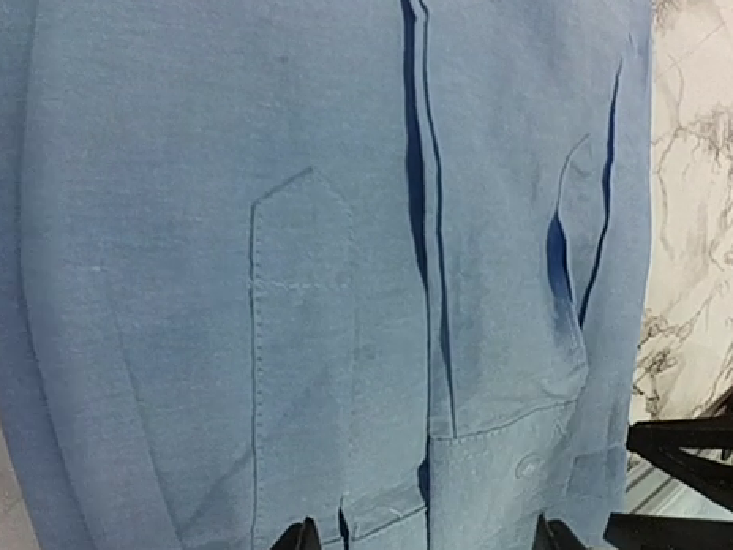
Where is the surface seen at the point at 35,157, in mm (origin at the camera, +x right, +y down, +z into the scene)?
(-71, -24, 97)

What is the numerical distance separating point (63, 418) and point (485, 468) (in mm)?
148

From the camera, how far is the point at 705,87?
0.270 metres

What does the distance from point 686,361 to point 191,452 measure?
31.0cm

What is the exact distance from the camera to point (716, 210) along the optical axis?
0.982 feet

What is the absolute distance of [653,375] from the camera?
275mm

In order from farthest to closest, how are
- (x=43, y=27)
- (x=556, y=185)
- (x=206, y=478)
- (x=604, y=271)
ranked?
1. (x=604, y=271)
2. (x=556, y=185)
3. (x=206, y=478)
4. (x=43, y=27)

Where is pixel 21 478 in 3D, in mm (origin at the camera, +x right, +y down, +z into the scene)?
(-85, 48, 105)

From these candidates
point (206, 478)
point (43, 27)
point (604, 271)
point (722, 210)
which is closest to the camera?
point (43, 27)

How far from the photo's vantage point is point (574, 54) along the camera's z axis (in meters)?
0.184

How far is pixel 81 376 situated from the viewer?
0.106 m

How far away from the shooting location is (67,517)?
0.355 feet

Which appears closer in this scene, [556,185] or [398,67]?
[398,67]

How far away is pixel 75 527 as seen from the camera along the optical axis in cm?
10.9

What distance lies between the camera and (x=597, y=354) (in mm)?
218

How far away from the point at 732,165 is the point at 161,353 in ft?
1.220

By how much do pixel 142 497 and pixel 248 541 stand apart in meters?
0.035

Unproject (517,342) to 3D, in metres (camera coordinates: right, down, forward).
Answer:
(0.054, 0.024, 0.185)

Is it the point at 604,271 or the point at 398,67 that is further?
the point at 604,271

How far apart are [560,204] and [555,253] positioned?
0.019 meters

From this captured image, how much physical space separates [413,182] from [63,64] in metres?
0.097

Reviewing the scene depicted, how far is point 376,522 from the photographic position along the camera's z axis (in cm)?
15.9

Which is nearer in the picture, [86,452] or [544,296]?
[86,452]
